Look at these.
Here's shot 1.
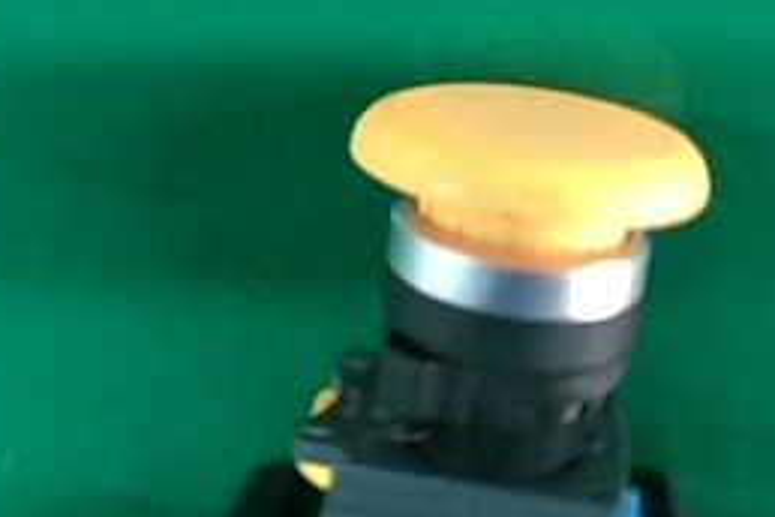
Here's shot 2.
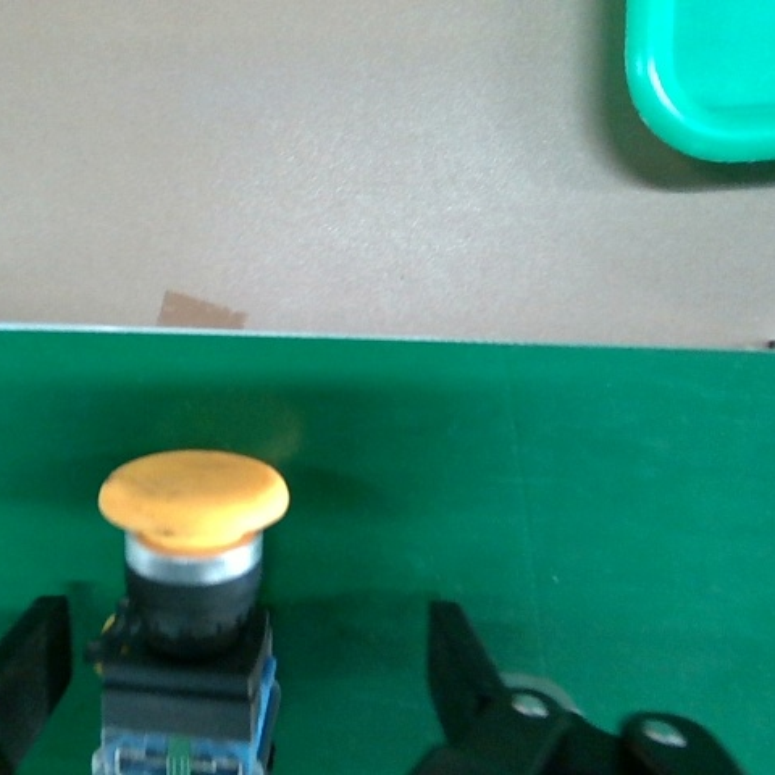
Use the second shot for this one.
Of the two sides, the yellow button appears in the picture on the left.
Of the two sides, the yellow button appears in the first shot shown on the right.
